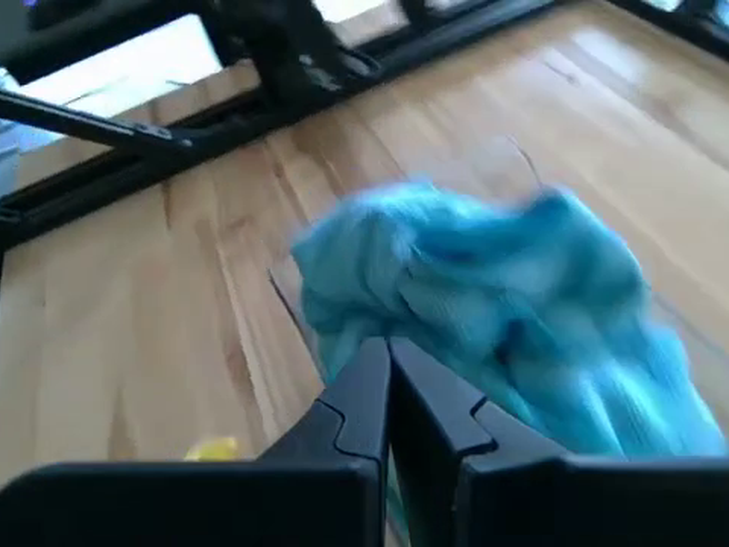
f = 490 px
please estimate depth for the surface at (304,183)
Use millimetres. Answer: about 484 millimetres
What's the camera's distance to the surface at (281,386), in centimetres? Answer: about 35.6 centimetres
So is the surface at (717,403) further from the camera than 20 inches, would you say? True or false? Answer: false
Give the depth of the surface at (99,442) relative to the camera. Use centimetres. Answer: about 35.9 centimetres
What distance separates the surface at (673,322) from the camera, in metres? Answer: about 0.326 metres
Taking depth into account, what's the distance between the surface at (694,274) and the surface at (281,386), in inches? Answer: about 11.7 inches
